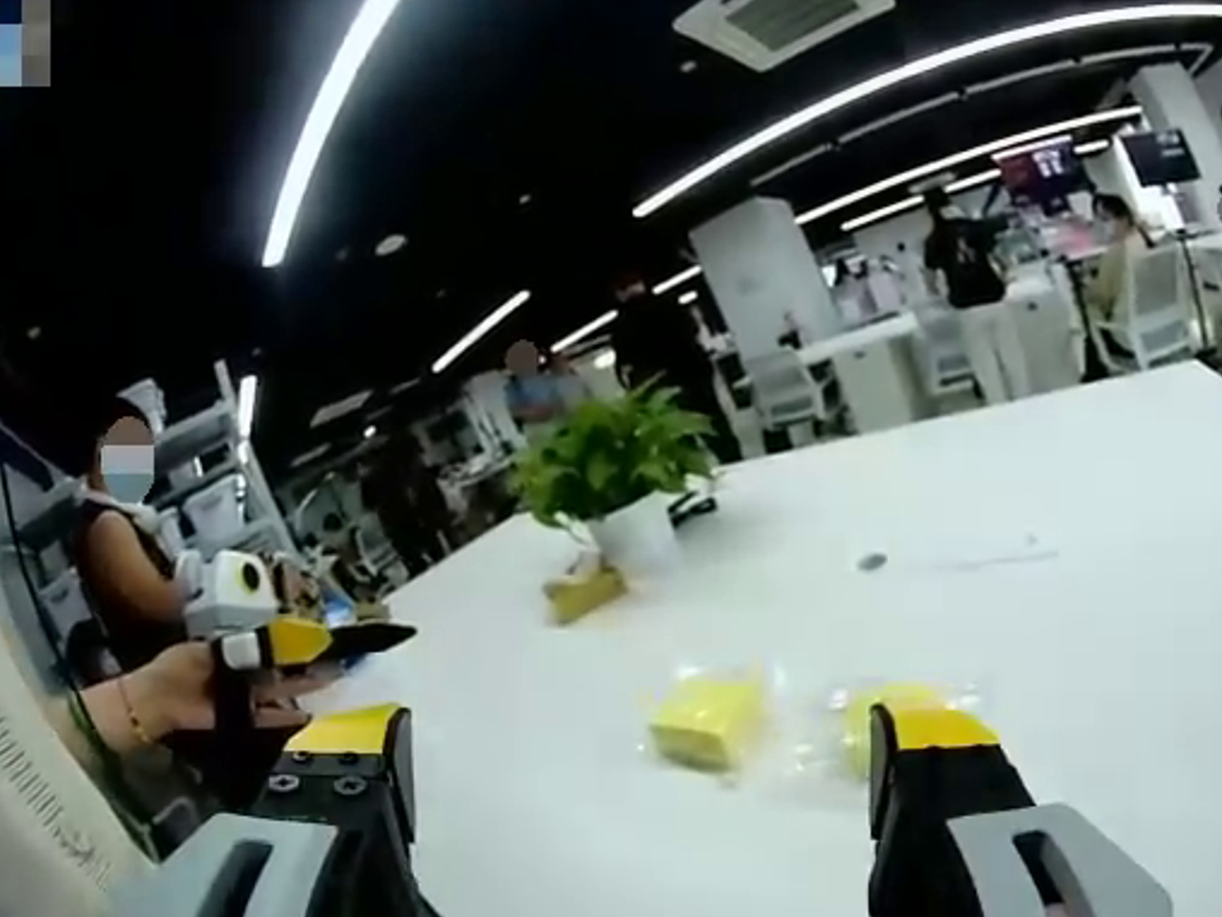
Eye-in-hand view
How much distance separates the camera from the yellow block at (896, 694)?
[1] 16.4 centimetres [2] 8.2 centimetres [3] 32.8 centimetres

[3]

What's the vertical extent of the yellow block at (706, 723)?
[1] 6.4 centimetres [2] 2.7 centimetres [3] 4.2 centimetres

[3]

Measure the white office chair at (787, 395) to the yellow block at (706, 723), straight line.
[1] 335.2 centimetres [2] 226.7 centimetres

[1]

